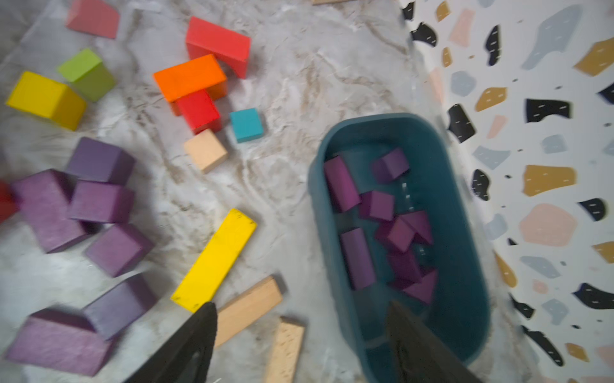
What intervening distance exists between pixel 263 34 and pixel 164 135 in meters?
0.167

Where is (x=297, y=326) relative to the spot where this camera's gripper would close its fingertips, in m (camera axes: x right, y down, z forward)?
(-0.006, 0.076, 0.119)

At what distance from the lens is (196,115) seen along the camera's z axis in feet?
0.660

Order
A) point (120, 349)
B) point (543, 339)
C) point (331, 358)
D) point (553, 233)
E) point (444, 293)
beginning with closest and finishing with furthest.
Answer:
point (120, 349), point (331, 358), point (444, 293), point (553, 233), point (543, 339)

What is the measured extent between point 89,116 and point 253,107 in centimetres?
15.3

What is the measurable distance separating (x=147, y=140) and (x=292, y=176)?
0.149 meters

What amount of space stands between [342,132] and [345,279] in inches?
5.12

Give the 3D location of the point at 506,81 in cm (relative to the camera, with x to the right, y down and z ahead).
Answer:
(27.4, -13.6, 28.8)

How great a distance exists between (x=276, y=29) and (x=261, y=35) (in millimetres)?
24

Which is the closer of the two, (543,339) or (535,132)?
(535,132)

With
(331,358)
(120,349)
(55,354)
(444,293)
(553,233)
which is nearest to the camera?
(55,354)

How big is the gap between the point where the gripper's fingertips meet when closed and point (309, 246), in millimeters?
150

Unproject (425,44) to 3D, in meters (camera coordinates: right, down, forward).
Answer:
(0.208, -0.229, 0.362)

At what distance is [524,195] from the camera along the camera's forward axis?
30.6 cm

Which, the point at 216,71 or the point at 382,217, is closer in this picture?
the point at 216,71

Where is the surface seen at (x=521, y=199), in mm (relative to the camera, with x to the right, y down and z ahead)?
(317, 13, 311)

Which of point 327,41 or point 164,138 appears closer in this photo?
point 164,138

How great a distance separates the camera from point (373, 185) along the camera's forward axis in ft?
0.918

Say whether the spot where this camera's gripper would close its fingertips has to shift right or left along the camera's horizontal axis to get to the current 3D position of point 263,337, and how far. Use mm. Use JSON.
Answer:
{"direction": "left", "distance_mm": 39}

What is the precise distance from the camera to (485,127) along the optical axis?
1.061 ft

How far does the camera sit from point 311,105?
27.4 cm

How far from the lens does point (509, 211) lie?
0.327m

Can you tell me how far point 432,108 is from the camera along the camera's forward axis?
0.367 m

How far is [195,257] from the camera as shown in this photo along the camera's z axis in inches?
8.21

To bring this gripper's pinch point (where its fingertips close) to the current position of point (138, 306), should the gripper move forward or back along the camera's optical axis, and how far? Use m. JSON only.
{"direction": "forward", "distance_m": 0.071}

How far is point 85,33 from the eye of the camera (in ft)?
0.685

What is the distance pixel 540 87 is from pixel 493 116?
0.054 meters
